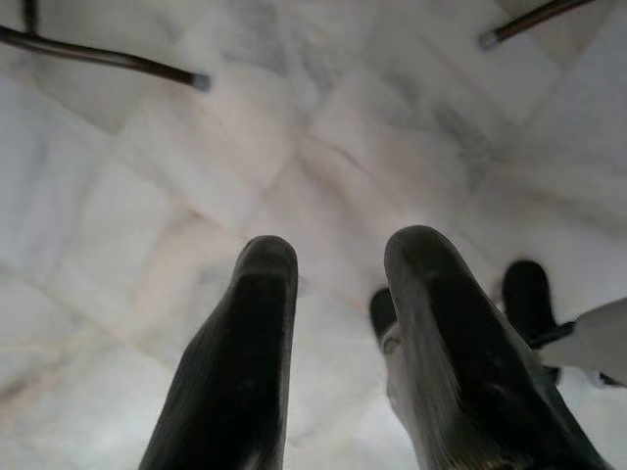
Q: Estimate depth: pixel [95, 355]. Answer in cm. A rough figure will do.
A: 67 cm
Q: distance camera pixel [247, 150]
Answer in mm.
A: 641 mm
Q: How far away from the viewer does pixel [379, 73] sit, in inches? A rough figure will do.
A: 25 in
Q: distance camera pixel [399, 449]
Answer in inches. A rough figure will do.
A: 25 in
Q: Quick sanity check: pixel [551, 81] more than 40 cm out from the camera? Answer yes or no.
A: yes
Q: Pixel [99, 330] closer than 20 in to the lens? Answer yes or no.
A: no
